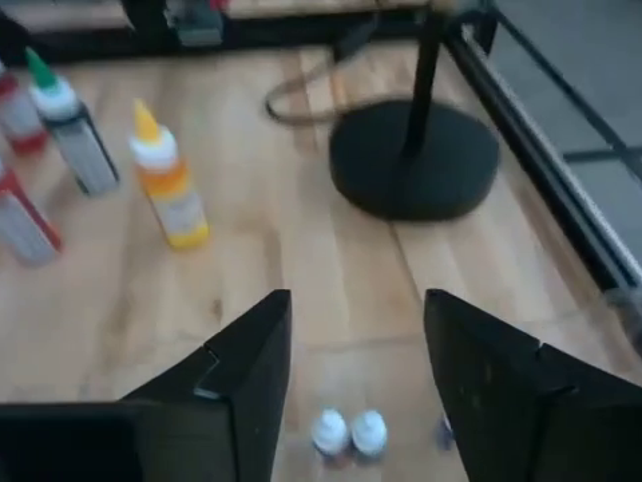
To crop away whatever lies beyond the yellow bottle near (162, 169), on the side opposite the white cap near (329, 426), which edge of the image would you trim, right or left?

Left

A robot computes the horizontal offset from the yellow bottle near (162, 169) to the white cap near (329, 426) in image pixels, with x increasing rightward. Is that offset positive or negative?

Positive

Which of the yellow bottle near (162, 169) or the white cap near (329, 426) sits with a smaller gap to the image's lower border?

The white cap

